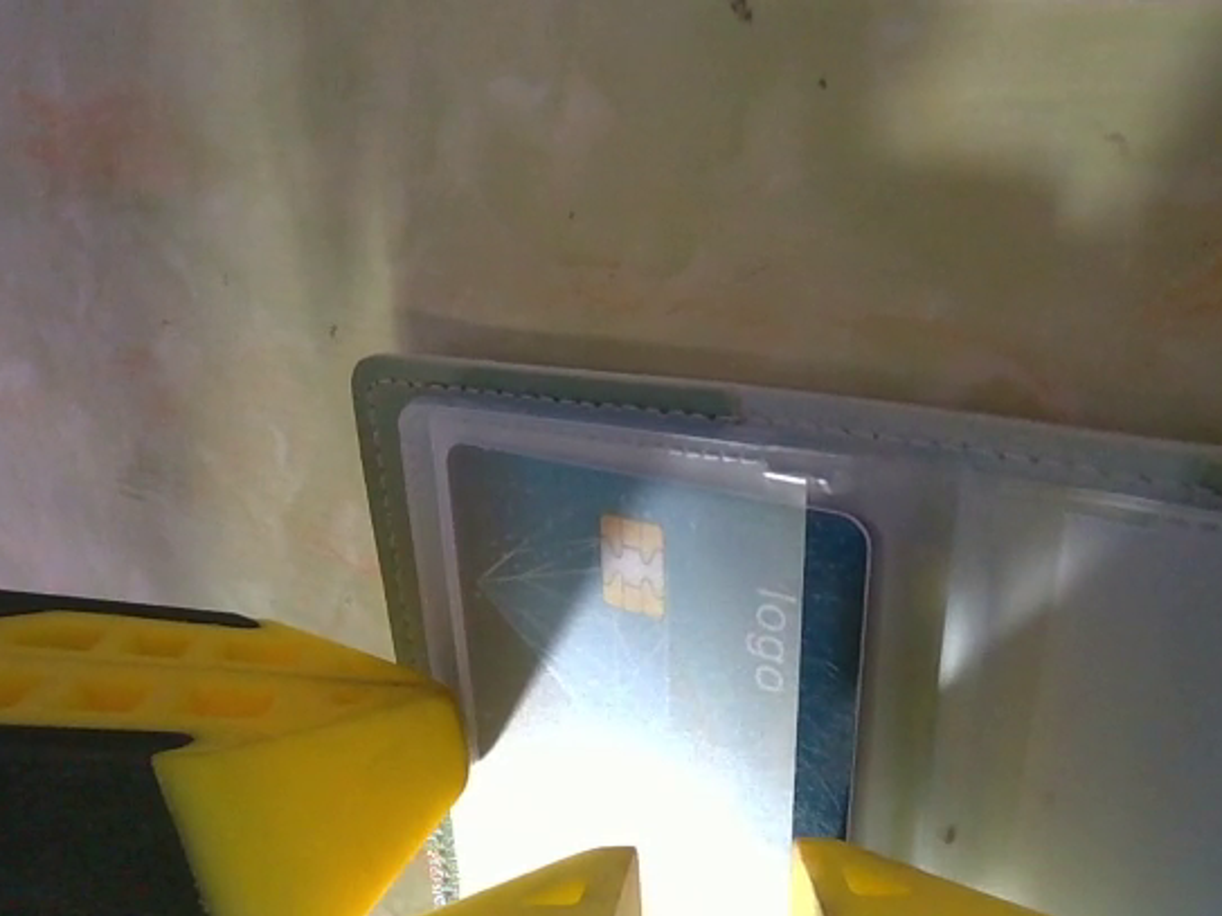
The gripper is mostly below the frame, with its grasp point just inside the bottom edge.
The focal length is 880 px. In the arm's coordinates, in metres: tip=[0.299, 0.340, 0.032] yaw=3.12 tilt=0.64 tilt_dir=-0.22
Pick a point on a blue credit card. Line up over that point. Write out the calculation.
Blue credit card: at (649, 617)
Where the gripper would land: (761, 840)
Gap right in the picture ≈ -0.014 m
Gap up in the picture ≈ 0.025 m
Picture right, in the arm's axes = (cos(yaw), sin(yaw)) = (cos(3.12), sin(3.12)) = (-1.000, 0.022)
Picture up, in the arm's axes = (-sin(yaw), cos(yaw)) = (-0.022, -1.000)
Move = gap right * picture right + gap up * picture up = -0.014 * (-1.000, 0.022) + 0.025 * (-0.022, -1.000) = (0.013, -0.025) m
Target = tip + move = (0.299, 0.340) + (0.013, -0.025) = (0.312, 0.315) m
Length of the move = sqrt(0.013^2 + (-0.025)^2) = 0.028 m
Lined up before the move (within 0.02 m)? 0.028 >= 0.02, so no
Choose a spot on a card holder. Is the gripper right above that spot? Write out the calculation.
Card holder: at (1189, 676)
Where the gripper would land: (761, 840)
Gap right in the picture ≈ 0.039 m
Gap up in the picture ≈ 0.029 m
Picture right, in the arm's axes = (cos(yaw), sin(yaw)) = (cos(3.12), sin(3.12)) = (-1.000, 0.022)
Picture up, in the arm's axes = (-sin(yaw), cos(yaw)) = (-0.022, -1.000)
Move = gap right * picture right + gap up * picture up = 0.039 * (-1.000, 0.022) + 0.029 * (-0.022, -1.000) = (-0.040, -0.028) m
Target = tip + move = (0.299, 0.340) + (-0.040, -0.028) = (0.259, 0.312) m
Length of the move = sqrt((-0.040)^2 + (-0.028)^2) = 0.049 m
Lined up (within 0.02 m)? 0.049 >= 0.02, so no
